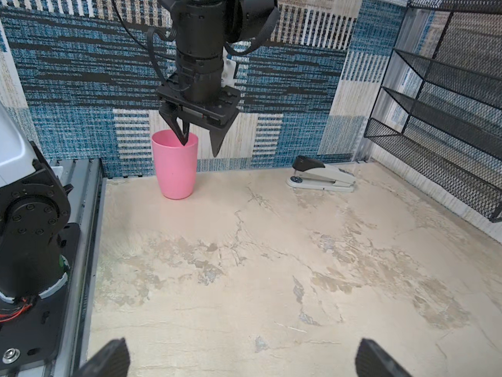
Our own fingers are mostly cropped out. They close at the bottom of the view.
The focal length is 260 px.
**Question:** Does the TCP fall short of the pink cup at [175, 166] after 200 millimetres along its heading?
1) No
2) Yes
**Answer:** 2

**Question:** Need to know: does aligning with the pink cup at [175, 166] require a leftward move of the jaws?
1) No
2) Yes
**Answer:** 2

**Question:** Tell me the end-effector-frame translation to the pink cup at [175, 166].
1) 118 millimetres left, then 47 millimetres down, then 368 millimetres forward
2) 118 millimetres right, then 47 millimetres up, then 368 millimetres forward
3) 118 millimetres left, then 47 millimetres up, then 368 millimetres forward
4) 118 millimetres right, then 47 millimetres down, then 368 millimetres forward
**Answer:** 1

